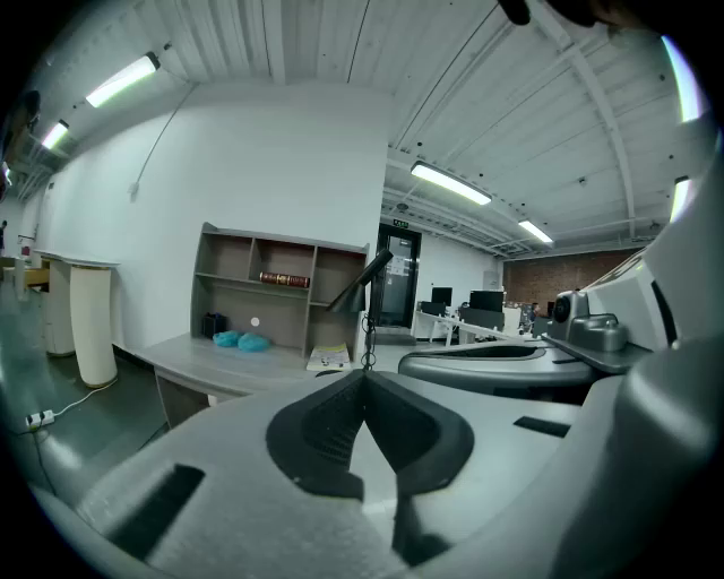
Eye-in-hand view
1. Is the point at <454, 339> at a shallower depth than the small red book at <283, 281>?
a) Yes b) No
b
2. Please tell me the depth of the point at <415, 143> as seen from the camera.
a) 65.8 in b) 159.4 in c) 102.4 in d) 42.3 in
a
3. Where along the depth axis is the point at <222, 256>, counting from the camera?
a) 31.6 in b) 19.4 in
a
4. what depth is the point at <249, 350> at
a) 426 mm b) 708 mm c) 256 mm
b
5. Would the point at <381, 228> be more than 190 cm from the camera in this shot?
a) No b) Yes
b
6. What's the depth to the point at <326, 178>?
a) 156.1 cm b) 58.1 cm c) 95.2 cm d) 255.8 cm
c
